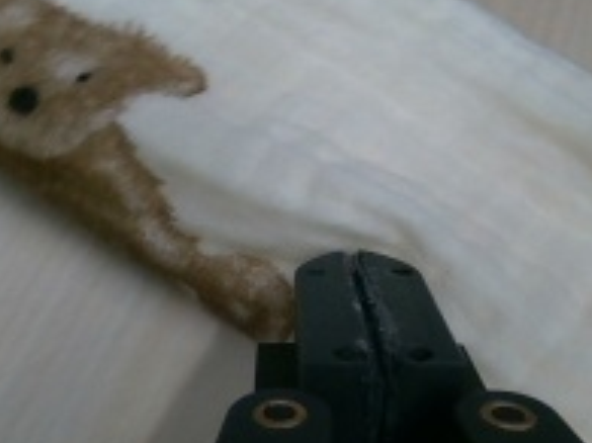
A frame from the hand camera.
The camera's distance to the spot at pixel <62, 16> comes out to 11.7 cm.
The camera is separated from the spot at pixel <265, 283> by 10.1 cm.
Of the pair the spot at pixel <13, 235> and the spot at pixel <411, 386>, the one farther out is the spot at pixel <13, 235>.
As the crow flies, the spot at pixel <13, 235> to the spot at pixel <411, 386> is 7.7 cm.
